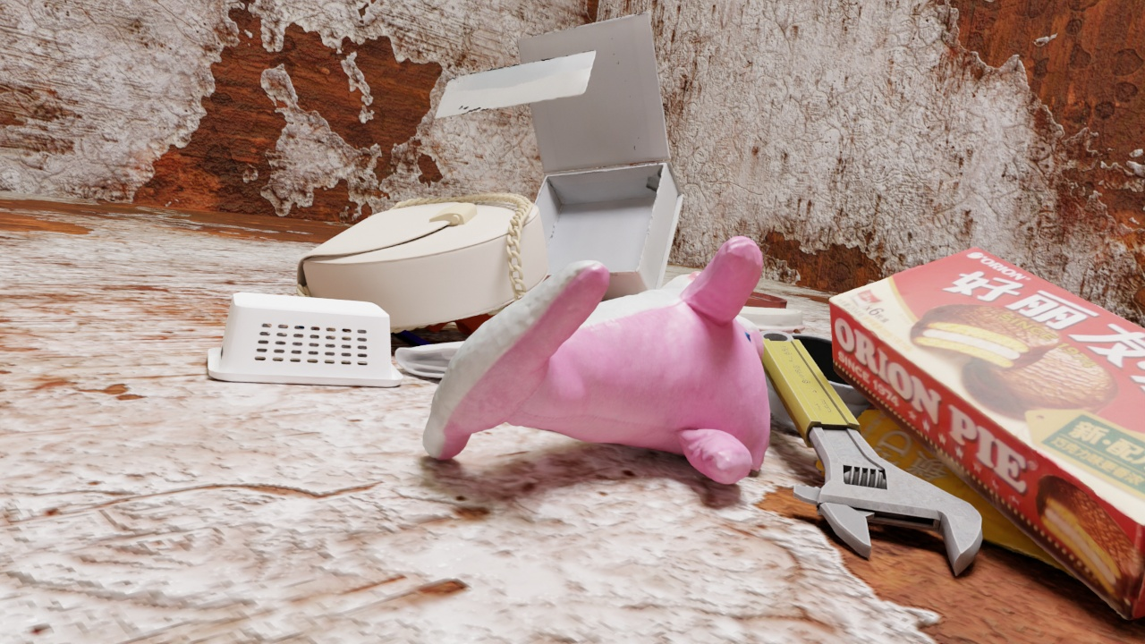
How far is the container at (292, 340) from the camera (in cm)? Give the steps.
Edge pixels: (207, 367), (402, 374)
True size ≈ 14.0 cm
Size in pixels = √((402 − 207)² + (374 − 367)²) = 195 px
Focal length ≈ 820 px
Depth = focal length × true size ÷ size in pixels = 820 × 14.0 ÷ 195 = 58.9 cm
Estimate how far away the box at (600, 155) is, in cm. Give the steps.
Edge pixels: (580, 25), (628, 295)
True size ≈ 31.0 cm
Size in pixels = √((628 − 580)² + (295 − 25)²) = 274 px
Depth = focal length × true size ÷ size in pixels = 820 × 31.0 ÷ 274 = 92.8 cm
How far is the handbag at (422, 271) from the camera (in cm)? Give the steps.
Edge pixels: (296, 276), (546, 254)
True size ≈ 23.5 cm
Size in pixels = √((546 − 296)² + (276 − 254)²) = 251 px
Depth = focal length × true size ÷ size in pixels = 820 × 23.5 ÷ 251 = 76.8 cm
